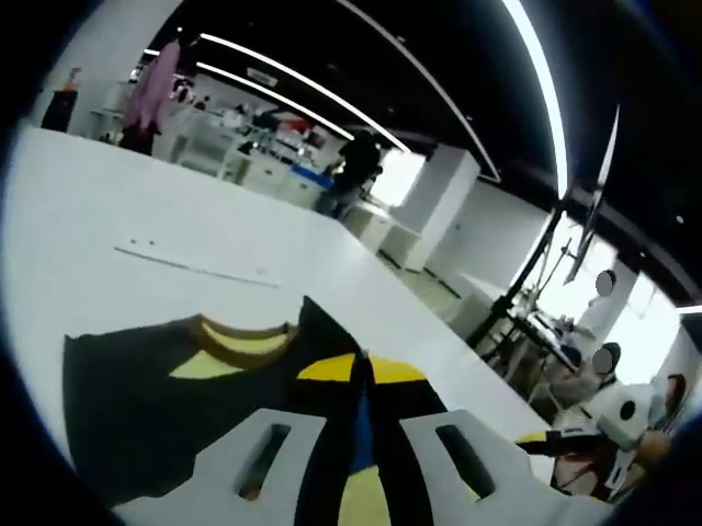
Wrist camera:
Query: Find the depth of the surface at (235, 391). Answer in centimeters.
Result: 16.5 cm
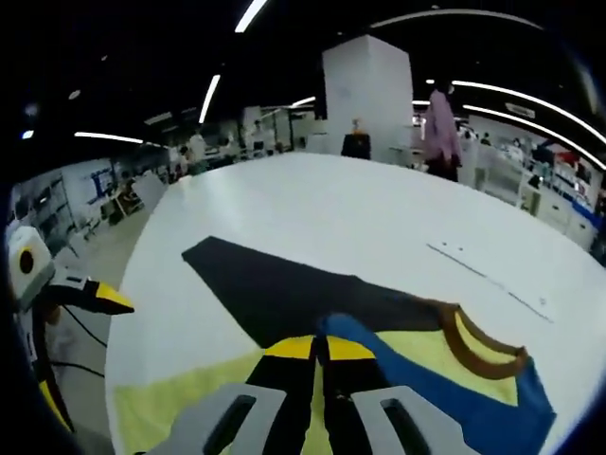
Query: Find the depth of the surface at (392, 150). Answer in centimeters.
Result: 231.0 cm
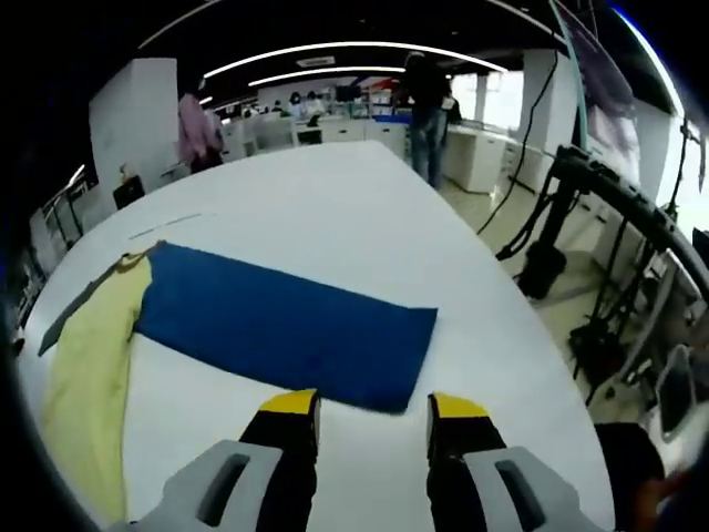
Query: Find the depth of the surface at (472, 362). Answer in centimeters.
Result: 15.1 cm
